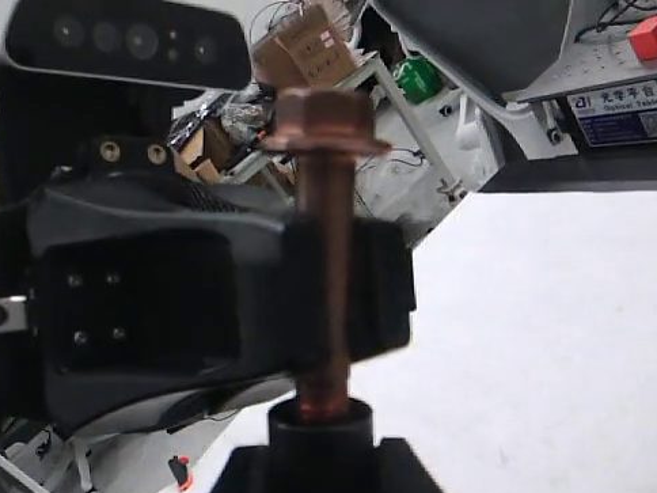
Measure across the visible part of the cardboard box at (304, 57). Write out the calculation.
Actual size ≈ 30.1 cm
Edge pixels: (267, 83), (336, 35)
Size in the image = √((336 − 267)² + (83 − 35)²) = 84 px
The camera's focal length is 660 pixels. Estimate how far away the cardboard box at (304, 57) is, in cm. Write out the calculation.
Depth = focal length × actual size / size in the image = 660 × 30.1 / 84 = 236.5 cm
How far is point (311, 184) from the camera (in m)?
0.101
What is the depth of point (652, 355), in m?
0.438
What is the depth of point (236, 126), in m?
2.404
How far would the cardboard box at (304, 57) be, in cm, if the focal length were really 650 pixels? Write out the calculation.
Depth = focal length × actual size / size in the image = 650 × 30.1 / 84 = 232.9 cm
